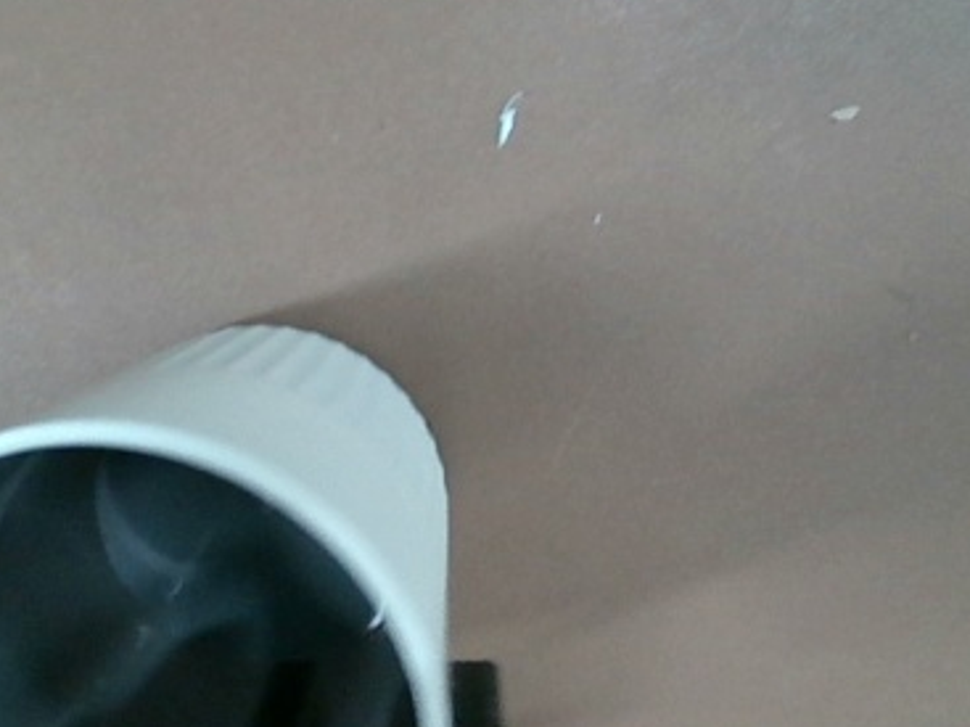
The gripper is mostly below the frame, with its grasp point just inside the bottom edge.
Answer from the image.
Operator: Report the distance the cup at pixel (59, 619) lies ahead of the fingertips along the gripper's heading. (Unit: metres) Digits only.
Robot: 0.02
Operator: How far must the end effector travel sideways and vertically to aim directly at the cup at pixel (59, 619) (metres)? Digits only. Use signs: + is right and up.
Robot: -0.06, 0.01
